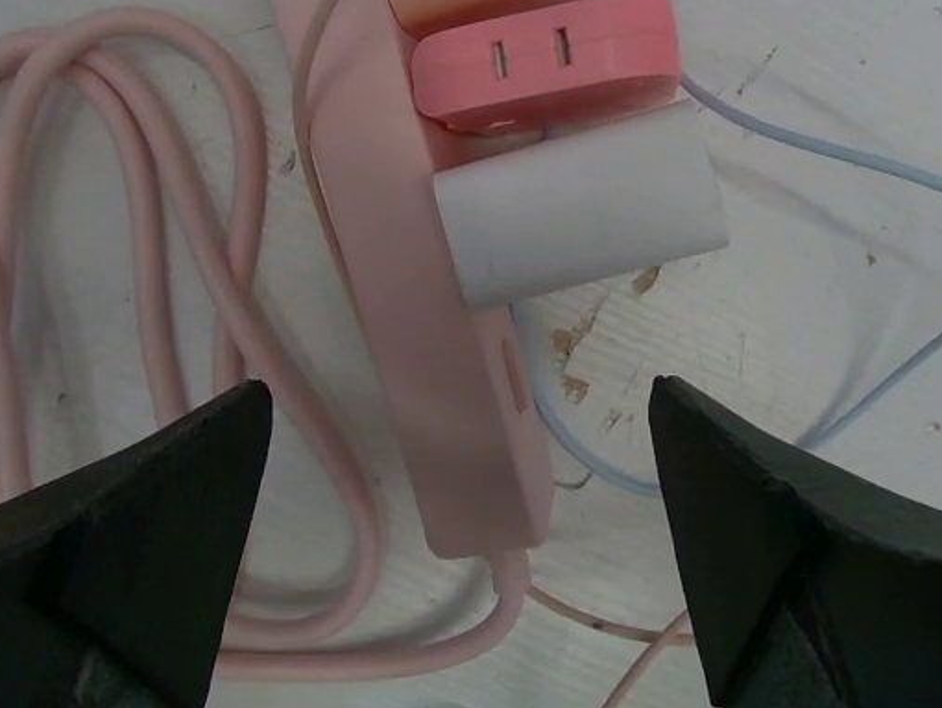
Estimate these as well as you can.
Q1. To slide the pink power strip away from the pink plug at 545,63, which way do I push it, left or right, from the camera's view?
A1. Left

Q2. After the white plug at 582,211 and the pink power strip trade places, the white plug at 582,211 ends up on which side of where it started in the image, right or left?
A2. Left

